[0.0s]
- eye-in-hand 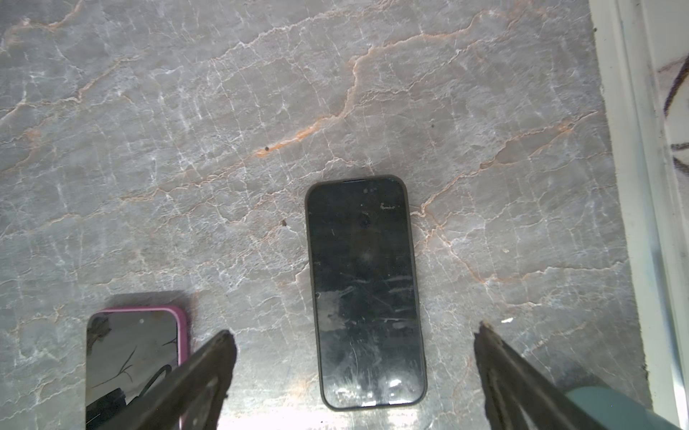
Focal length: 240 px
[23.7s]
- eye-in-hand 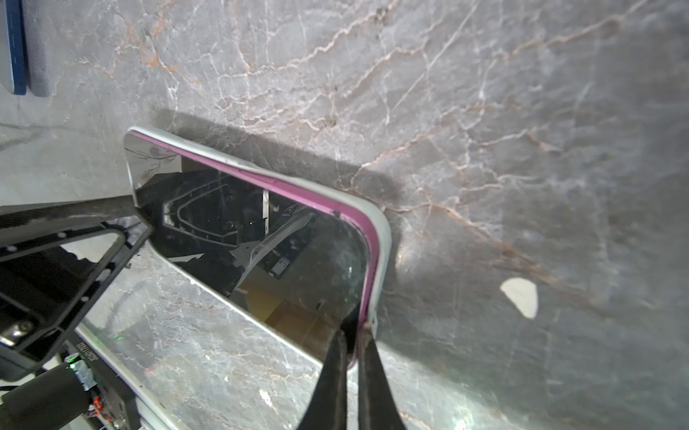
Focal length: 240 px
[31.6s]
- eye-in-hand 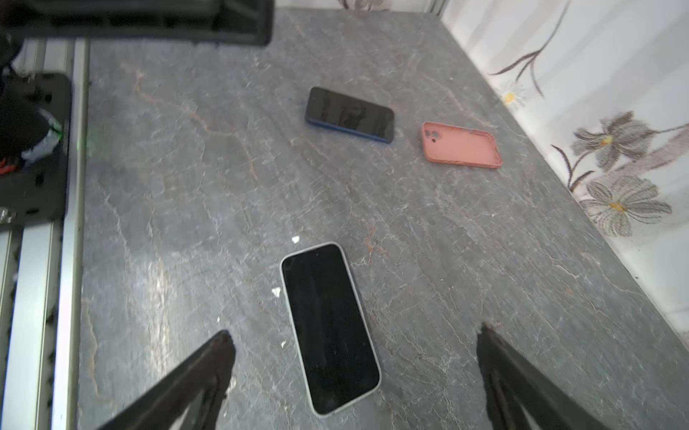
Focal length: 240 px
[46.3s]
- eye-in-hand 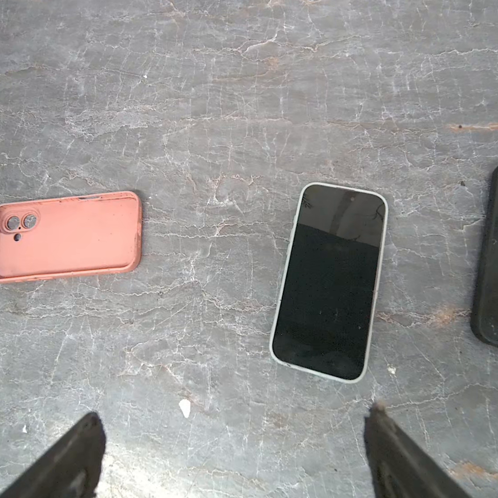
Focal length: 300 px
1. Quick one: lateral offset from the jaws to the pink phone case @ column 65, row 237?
159 mm to the left
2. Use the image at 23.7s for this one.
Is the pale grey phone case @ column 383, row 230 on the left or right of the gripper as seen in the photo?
right
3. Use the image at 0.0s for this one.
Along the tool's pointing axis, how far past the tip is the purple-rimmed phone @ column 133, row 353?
51 mm
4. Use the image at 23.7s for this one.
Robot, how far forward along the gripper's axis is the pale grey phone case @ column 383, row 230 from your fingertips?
13 mm
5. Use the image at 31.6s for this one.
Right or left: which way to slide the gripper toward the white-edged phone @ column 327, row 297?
left
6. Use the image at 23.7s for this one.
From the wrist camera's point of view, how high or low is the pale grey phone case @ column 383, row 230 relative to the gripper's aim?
41 mm up
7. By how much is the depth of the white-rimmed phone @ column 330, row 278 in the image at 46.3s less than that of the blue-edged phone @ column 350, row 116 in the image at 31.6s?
151 mm
